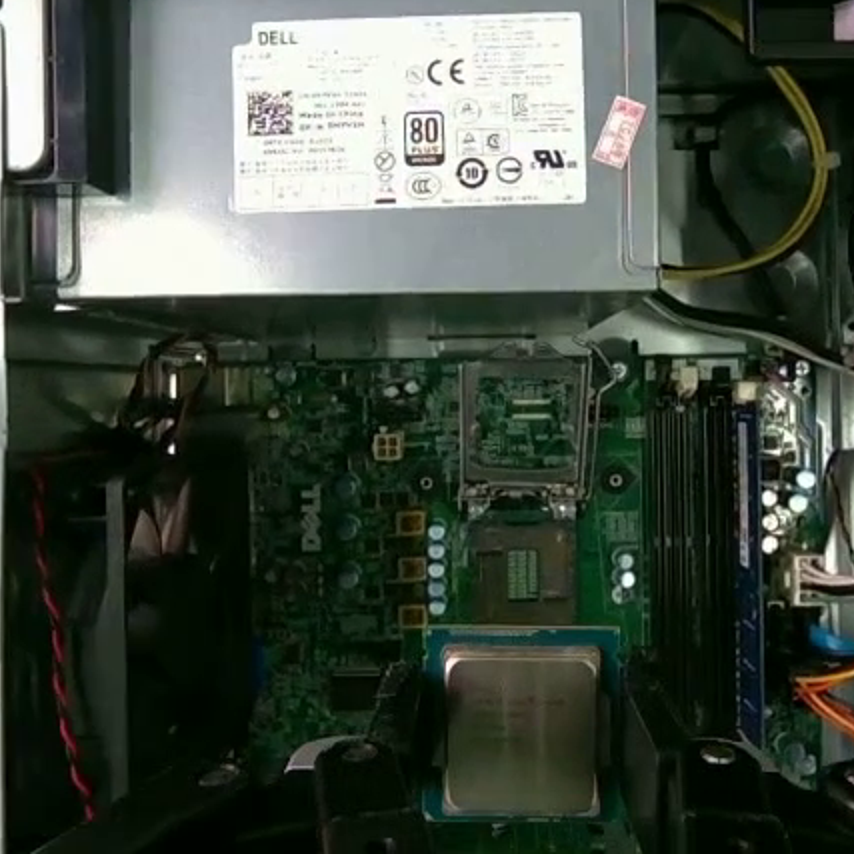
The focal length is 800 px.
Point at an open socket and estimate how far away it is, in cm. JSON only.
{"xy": [525, 575], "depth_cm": 31.3}
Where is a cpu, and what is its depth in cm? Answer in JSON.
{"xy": [521, 731], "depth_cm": 14.8}
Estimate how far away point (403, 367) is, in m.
0.316
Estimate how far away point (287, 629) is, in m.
0.315
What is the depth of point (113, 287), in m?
0.175
